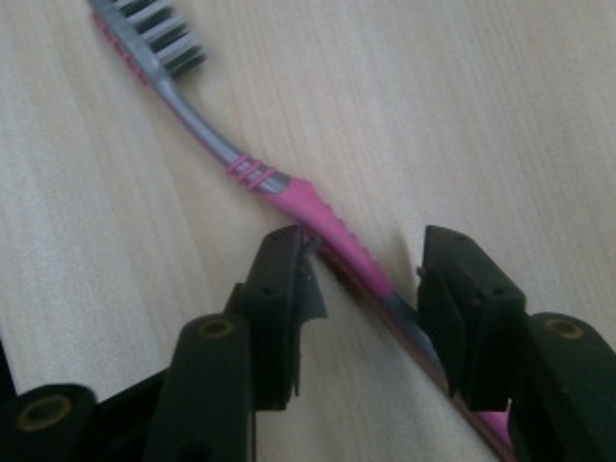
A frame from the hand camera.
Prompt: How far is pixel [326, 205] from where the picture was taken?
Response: 11.6 cm, roughly.

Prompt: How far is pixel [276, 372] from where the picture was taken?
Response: 7.1 cm, roughly.

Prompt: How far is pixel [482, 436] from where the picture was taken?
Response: 11.4 cm, roughly.

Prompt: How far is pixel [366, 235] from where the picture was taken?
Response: 12.0 cm, roughly.

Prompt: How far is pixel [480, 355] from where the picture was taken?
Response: 7.1 cm, roughly.

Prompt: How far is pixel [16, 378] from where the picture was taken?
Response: 11.2 cm, roughly.

